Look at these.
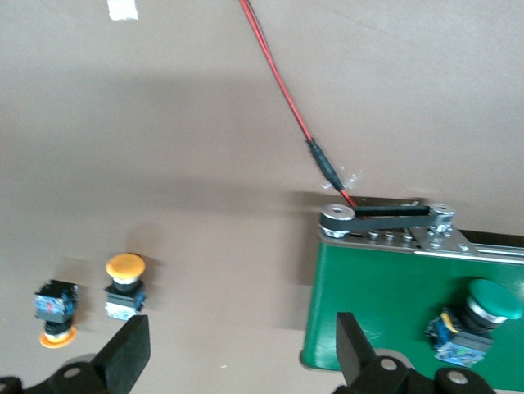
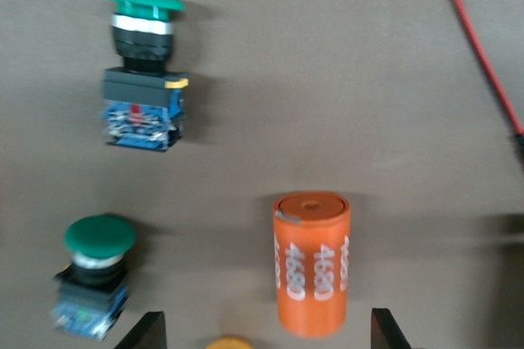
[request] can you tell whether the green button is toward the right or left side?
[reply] left
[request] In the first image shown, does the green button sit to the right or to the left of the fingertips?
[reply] right
